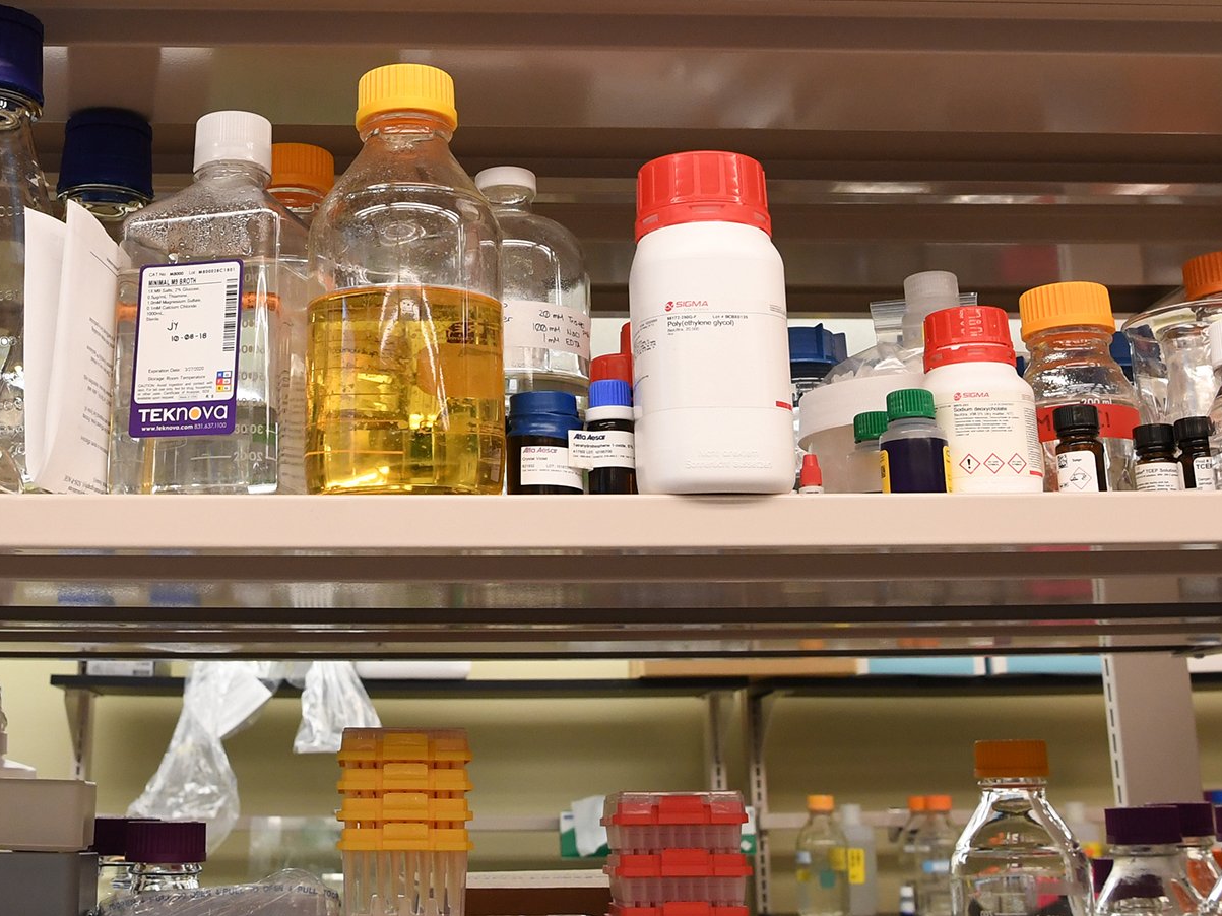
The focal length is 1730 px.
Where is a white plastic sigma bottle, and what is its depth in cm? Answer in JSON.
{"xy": [708, 332], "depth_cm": 81.6}
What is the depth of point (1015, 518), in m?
0.841
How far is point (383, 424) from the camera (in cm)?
85.0
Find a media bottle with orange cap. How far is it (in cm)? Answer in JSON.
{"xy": [406, 307], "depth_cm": 86.3}
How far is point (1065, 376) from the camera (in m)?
1.034
